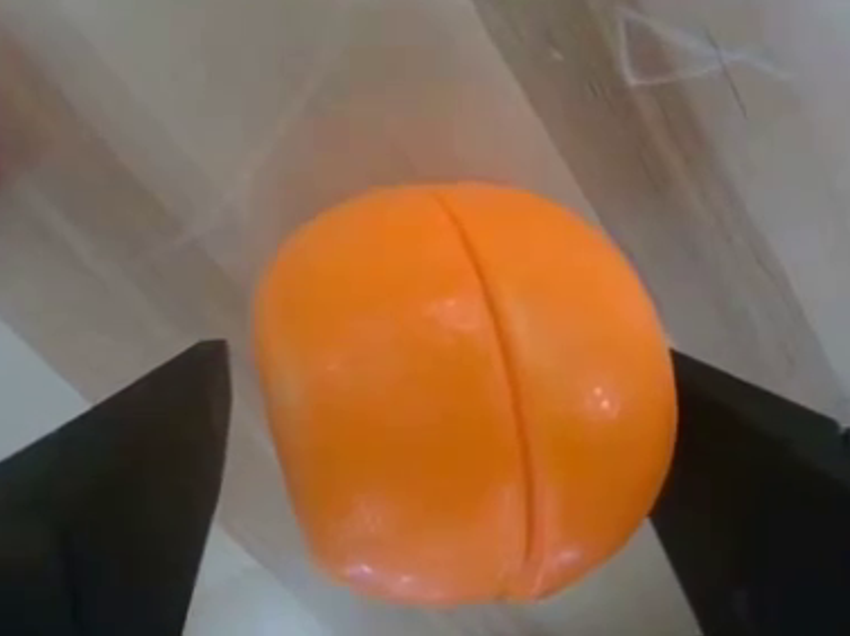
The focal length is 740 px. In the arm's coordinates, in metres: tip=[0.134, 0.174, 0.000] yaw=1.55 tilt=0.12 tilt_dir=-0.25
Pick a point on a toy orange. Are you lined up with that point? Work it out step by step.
Toy orange: at (463, 348)
Spot straight below the gripper: (423, 363)
Offset right in the picture: about 0.002 m
Offset up in the picture: about 0.023 m
Picture right, in the arm's axes = (cos(yaw), sin(yaw)) = (cos(1.55), sin(1.55)) = (0.021, 1.000)
Picture up, in the arm's axes = (-sin(yaw), cos(yaw)) = (-1.000, 0.021)
Move = offset right * picture right + offset up * picture up = 0.002 * (0.021, 1.000) + 0.023 * (-1.000, 0.021) = (-0.023, 0.002) m
New position = tip + move = (0.134, 0.174) + (-0.023, 0.002) = (0.111, 0.176) m
Distance to move = sqrt((-0.023)^2 + 0.002^2) = 0.023 m
Lined up (within 0.02 m)? 0.023 >= 0.02, so no
